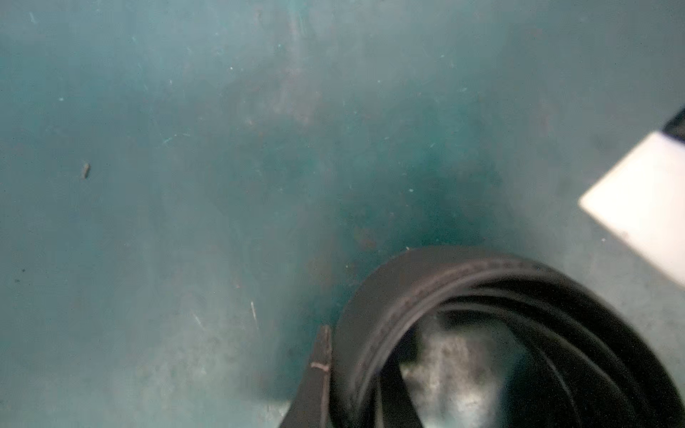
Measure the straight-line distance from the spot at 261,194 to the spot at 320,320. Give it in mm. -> That's roughly 58 mm.
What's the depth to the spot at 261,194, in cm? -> It's 10.9 cm away.
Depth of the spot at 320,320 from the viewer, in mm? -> Around 103 mm.
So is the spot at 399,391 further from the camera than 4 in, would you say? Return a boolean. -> false
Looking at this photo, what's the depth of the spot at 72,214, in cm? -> About 11.6 cm from the camera.
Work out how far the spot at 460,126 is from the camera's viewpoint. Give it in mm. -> The depth is 103 mm.
